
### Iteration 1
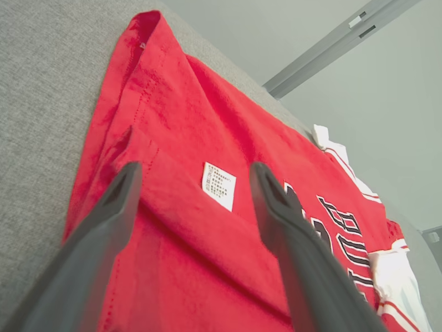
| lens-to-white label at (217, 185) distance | 18.3 cm |
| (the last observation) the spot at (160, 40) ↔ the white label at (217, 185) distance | 10.8 cm |
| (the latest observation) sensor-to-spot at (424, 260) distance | 51.4 cm |

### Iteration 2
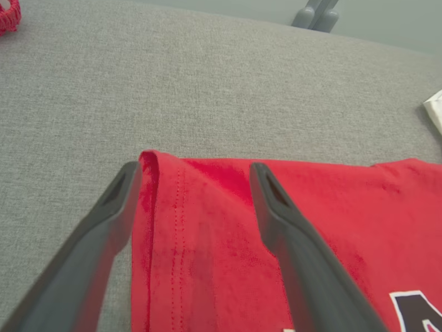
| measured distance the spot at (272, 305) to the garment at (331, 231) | 6.0 cm |

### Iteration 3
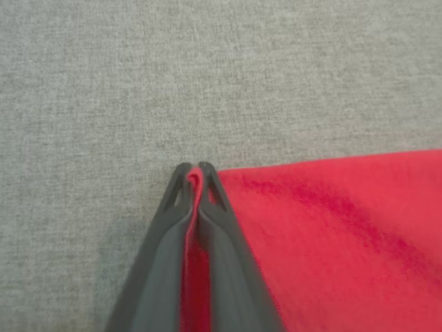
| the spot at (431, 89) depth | 12.4 cm |

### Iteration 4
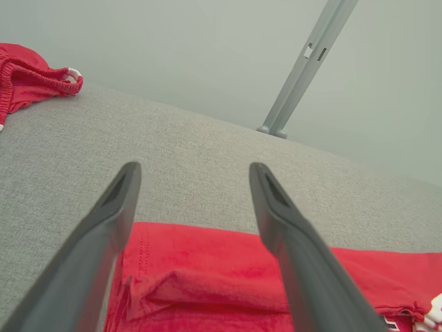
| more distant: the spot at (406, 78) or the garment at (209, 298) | the spot at (406, 78) |
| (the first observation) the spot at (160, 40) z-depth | 18.0 cm |
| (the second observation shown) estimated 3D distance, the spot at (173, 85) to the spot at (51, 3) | 15.9 cm |
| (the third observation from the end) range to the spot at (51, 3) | 23.8 cm |
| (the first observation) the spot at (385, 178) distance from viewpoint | 98.1 cm |
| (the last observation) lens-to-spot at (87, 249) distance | 6.5 cm |
